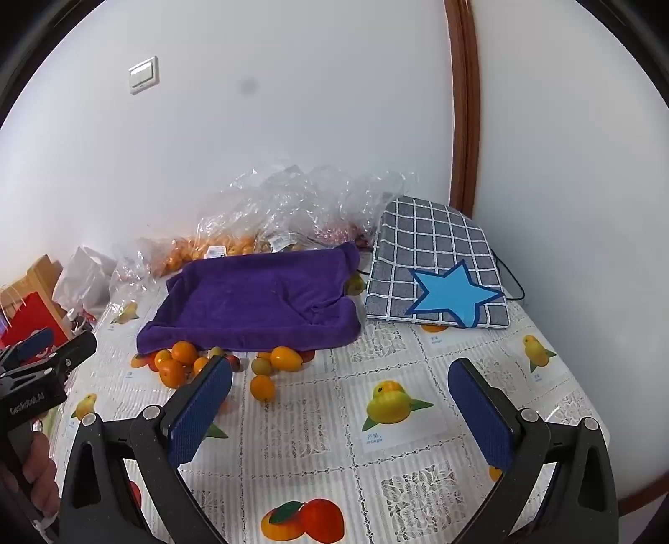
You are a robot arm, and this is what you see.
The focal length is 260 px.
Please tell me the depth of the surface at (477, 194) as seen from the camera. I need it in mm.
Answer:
600 mm
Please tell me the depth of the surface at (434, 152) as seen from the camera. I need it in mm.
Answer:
597 mm
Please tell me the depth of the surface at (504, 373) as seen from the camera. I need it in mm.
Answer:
286 mm
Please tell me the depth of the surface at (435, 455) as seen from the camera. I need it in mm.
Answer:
218 mm
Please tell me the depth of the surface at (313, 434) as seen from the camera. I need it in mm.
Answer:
252 mm
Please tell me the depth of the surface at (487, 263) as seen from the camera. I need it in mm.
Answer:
431 mm
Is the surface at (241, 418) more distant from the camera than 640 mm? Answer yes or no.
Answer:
no
